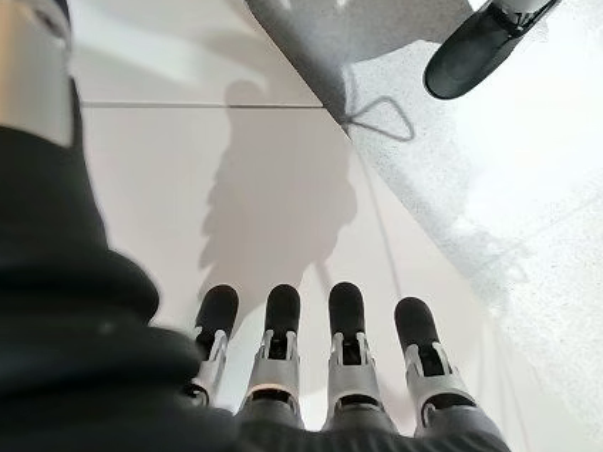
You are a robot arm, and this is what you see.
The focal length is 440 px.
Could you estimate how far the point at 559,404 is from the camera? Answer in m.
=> Roughly 0.508 metres.
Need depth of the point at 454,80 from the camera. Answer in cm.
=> Roughly 53.1 centimetres.
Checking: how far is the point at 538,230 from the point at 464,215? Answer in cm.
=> Roughly 9.0 centimetres.
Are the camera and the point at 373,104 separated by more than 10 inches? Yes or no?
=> Yes.
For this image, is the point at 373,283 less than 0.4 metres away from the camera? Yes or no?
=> Yes.
